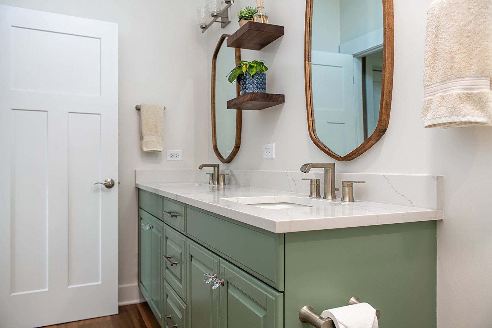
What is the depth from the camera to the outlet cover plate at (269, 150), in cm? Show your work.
Edge pixels: (268, 143), (268, 159)
Actual size across the view ~ 8.9 cm
Apparent size = 159 - 143 = 16 px
Focal length ~ 360 px
Depth = focal length * actual size / apparent size = 360 * 8.9 / 16 = 200.2 cm
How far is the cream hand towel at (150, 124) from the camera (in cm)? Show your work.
Edge pixels: (151, 103), (151, 151)
Actual size across the view ~ 35.8 cm
Apparent size = 151 - 103 = 48 px
Depth = focal length * actual size / apparent size = 360 * 35.8 / 48 = 268.5 cm
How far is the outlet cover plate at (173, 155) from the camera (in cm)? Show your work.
Edge pixels: (166, 155), (182, 155)
Actual size across the view ~ 13.0 cm
Apparent size = 182 - 166 = 16 px
Depth = focal length * actual size / apparent size = 360 * 13.0 / 16 = 292.5 cm
